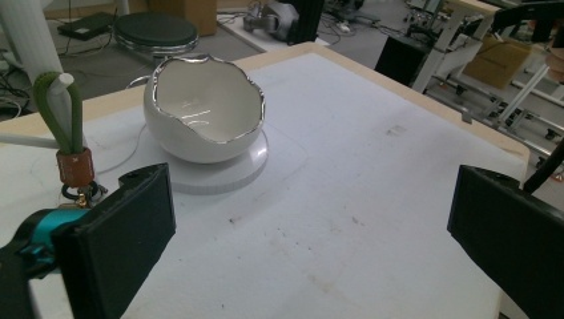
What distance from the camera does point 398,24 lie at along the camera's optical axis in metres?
3.689

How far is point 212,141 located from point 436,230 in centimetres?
29.3

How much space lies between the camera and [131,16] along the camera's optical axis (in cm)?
120.7

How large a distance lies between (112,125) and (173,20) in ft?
3.483

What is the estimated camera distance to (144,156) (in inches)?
13.50

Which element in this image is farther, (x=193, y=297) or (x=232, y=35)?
(x=232, y=35)

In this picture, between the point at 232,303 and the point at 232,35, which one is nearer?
the point at 232,303

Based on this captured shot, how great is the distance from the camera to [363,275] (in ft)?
0.966

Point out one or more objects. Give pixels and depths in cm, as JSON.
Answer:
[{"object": "green looped holder", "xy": [57, 113], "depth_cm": 20.9}]

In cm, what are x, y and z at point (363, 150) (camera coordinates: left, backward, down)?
(-12.8, -45.5, -1.4)

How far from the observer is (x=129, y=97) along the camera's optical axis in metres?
0.455

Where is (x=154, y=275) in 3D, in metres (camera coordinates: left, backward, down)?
(0.113, -0.256, 0.104)

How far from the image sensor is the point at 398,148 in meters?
0.480

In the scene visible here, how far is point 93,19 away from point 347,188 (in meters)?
2.376

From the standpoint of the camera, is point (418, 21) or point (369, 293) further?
point (418, 21)

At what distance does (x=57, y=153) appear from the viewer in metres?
0.229

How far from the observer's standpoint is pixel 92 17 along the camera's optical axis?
2.010 m

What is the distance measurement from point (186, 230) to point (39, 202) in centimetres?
14.8
